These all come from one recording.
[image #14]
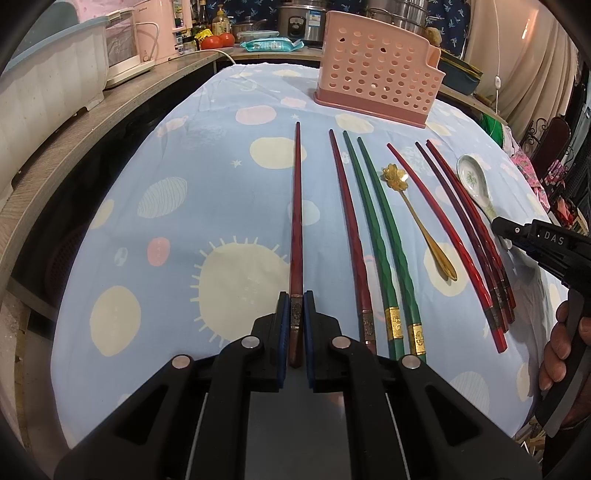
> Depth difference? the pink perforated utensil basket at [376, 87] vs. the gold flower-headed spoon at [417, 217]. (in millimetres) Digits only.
80
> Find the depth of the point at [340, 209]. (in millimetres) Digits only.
168
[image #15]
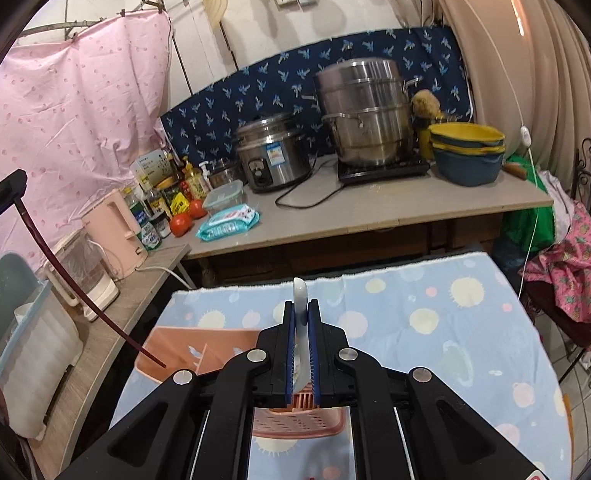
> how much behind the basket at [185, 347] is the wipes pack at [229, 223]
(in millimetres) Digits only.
425
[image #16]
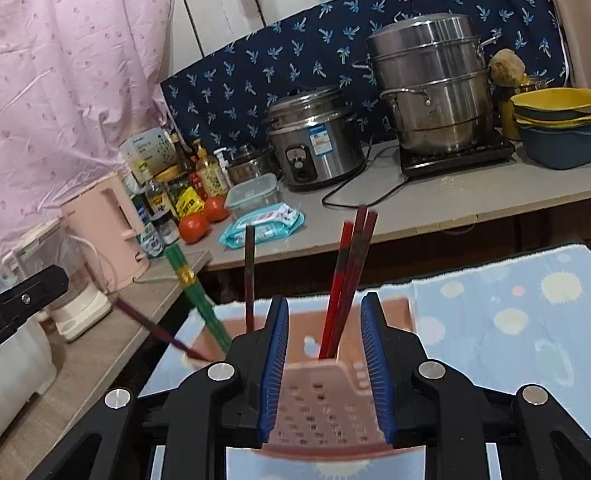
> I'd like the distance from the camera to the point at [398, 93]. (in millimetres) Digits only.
709
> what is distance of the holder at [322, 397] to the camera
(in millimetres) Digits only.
248
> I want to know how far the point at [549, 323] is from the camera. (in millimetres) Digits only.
319
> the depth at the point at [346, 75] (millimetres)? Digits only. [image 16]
1028
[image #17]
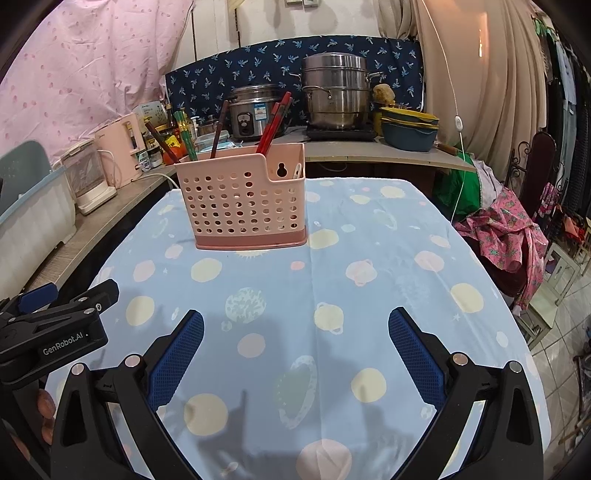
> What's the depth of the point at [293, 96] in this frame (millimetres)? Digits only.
1027
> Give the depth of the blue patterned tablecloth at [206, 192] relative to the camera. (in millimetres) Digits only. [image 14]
167
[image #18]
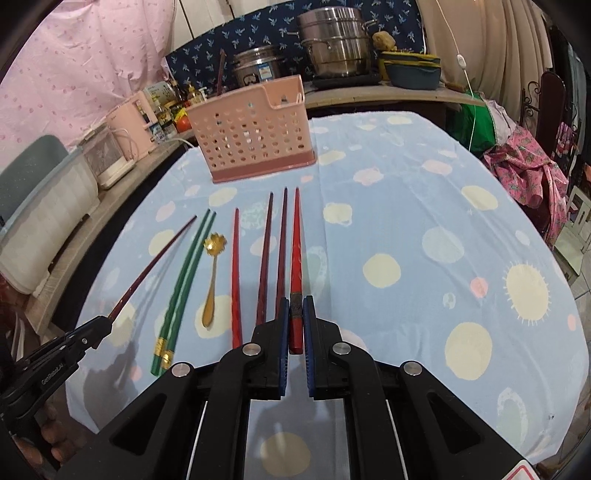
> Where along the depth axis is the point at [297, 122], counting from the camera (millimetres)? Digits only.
307
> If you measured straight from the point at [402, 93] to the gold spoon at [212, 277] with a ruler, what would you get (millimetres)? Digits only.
756
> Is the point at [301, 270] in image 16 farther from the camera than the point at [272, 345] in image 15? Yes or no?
Yes.
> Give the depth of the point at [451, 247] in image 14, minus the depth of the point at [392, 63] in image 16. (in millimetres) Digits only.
-530
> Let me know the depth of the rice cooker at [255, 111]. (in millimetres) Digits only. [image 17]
828
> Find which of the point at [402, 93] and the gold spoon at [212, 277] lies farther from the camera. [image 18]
point at [402, 93]
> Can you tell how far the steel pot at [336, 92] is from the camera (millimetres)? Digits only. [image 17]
699
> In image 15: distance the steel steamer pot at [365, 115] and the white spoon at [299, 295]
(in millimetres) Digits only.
607
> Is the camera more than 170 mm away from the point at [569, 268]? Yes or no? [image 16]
Yes.
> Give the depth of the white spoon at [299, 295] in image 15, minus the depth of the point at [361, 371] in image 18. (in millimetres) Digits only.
55
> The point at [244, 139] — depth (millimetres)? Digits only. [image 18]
320
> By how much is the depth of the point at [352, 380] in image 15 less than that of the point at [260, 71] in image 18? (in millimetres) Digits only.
692
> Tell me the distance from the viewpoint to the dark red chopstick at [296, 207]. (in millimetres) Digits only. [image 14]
165
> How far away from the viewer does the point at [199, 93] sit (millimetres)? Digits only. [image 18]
937
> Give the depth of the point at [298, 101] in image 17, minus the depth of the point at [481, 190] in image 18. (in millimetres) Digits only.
820
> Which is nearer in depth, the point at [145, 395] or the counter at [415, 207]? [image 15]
point at [145, 395]
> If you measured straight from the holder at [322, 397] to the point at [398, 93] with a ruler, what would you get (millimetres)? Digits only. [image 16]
682
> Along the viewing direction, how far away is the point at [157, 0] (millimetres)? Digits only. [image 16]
1031
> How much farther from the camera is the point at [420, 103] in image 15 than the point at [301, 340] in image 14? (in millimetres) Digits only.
494
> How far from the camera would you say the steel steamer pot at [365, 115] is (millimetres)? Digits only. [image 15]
562
